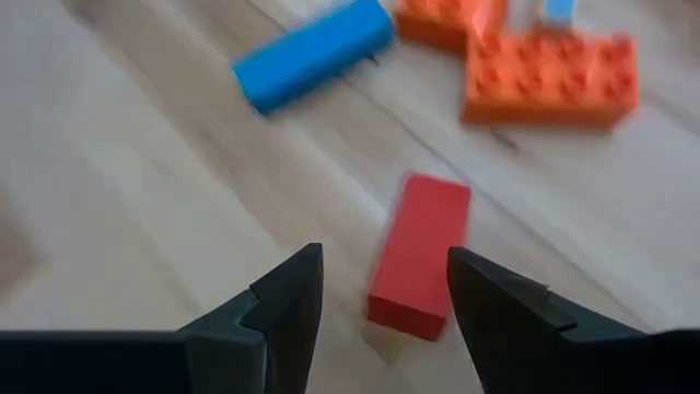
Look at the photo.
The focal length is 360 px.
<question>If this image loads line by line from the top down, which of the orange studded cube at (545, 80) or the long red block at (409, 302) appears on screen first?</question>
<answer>the orange studded cube</answer>
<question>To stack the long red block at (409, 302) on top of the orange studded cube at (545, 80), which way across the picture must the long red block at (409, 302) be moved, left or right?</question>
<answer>right</answer>
